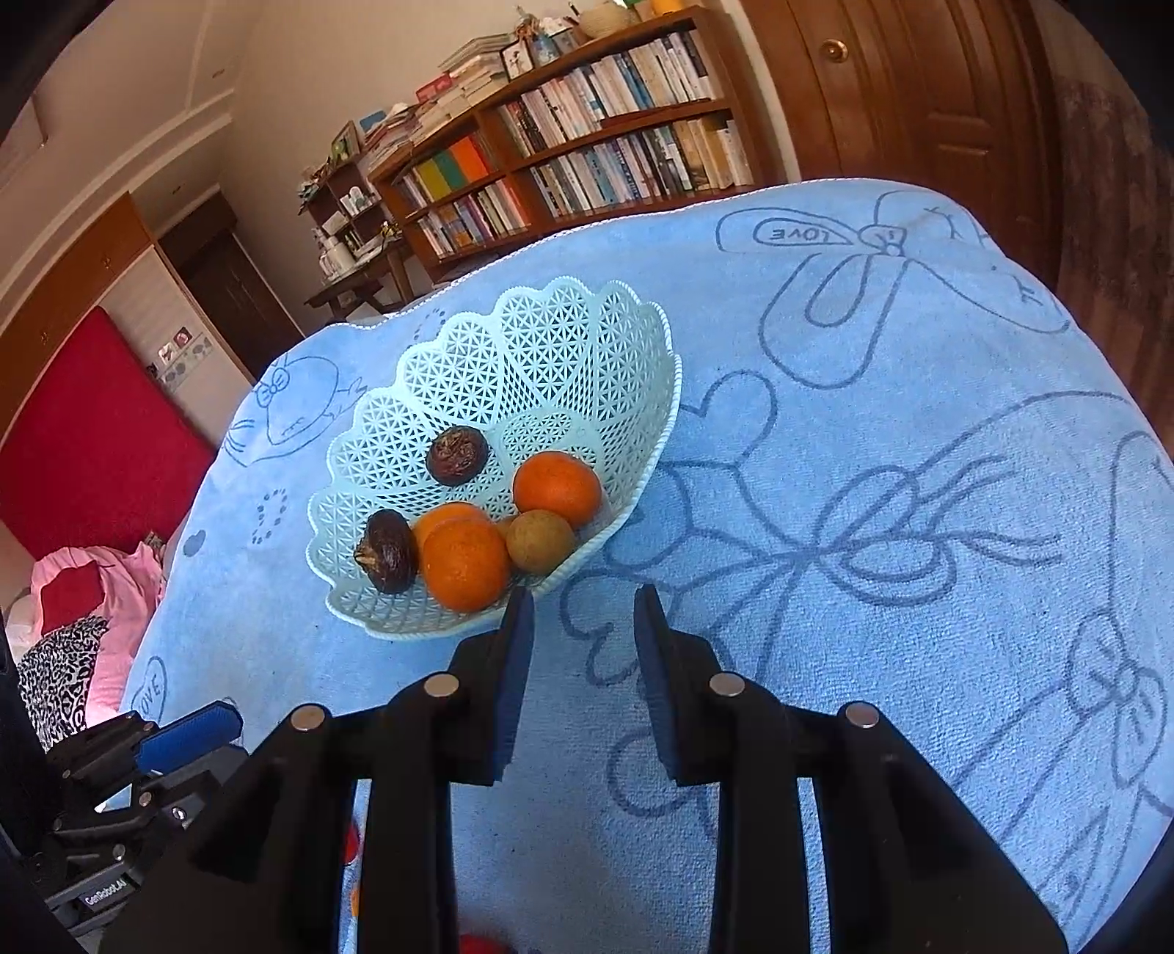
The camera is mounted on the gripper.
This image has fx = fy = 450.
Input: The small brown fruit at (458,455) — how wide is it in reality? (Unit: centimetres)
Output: About 3.8 centimetres.
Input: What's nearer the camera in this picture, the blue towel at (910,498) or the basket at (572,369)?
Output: The blue towel.
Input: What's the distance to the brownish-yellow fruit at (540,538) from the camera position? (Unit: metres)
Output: About 0.172 metres.
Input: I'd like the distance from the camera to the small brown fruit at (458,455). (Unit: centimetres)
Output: About 25.0 centimetres.
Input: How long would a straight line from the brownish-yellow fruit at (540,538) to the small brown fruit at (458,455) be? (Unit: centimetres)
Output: About 10.2 centimetres.
